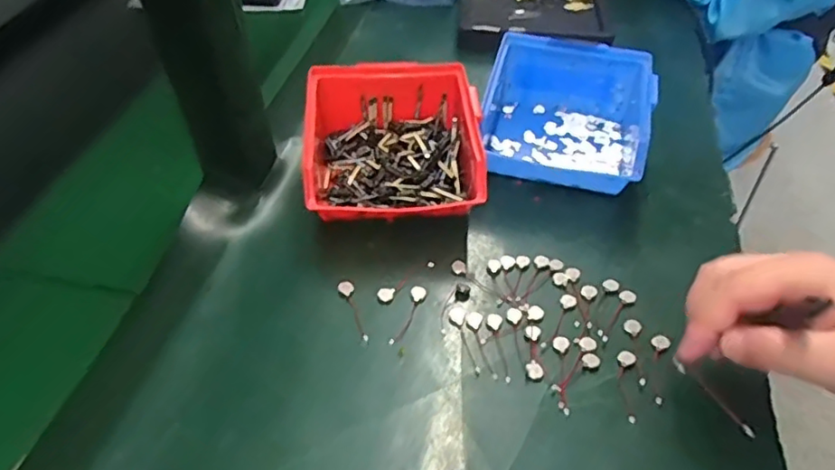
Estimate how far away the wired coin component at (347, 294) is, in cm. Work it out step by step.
Edges: (345, 280), (363, 343)
True span ~ 4.2 cm
Apparent span = sqrt((363 - 345)**2 + (343 - 280)**2) = 66 px
Focal length ~ 600 px
Depth = focal length * true span / apparent span = 600 * 4.2 / 66 = 38.2 cm
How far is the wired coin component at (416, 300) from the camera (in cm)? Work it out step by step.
Edges: (418, 285), (393, 344)
True span ~ 4.1 cm
Apparent span = sqrt((418 - 393)**2 + (344 - 285)**2) = 64 px
Depth = focal length * true span / apparent span = 600 * 4.1 / 64 = 38.4 cm
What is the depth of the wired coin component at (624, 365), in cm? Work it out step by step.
Edges: (626, 350), (627, 421)
True span ~ 4.1 cm
Apparent span = sqrt((627 - 626)**2 + (421 - 350)**2) = 71 px
Depth = focal length * true span / apparent span = 600 * 4.1 / 71 = 34.6 cm
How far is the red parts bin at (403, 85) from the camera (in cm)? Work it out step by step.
Edges: (301, 155), (486, 155)
True span ~ 13.9 cm
Apparent span = 486 - 301 = 185 px
Depth = focal length * true span / apparent span = 600 * 13.9 / 185 = 45.1 cm
